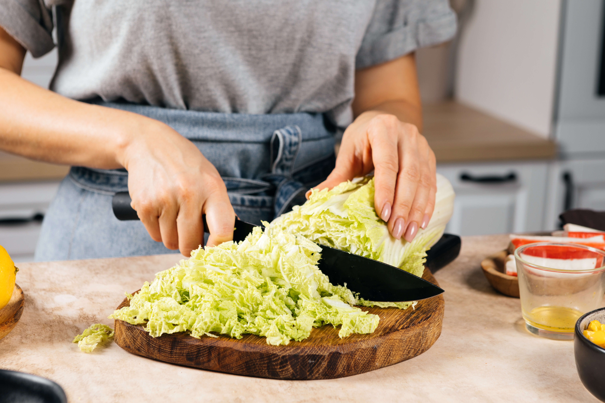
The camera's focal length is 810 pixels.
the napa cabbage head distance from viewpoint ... 0.828 meters.
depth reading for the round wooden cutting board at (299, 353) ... 0.713 meters.
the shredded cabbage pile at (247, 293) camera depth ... 0.743 meters.
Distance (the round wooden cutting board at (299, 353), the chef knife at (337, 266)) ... 0.123 meters.
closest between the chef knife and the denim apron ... The chef knife.
